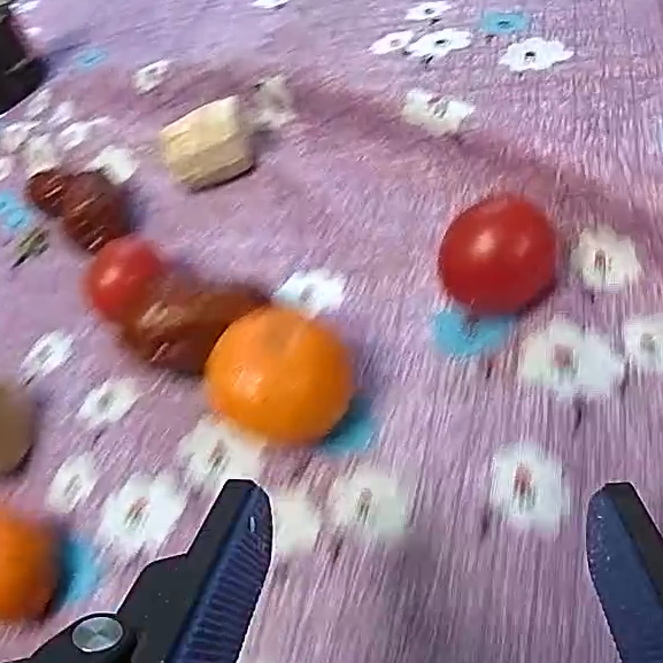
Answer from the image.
Range to the red tomato @ (499, 251), in inches? Round it. 7
Would a ruler show the red tomato @ (499, 251) as wider than 1.6 inches? (Y/N) N
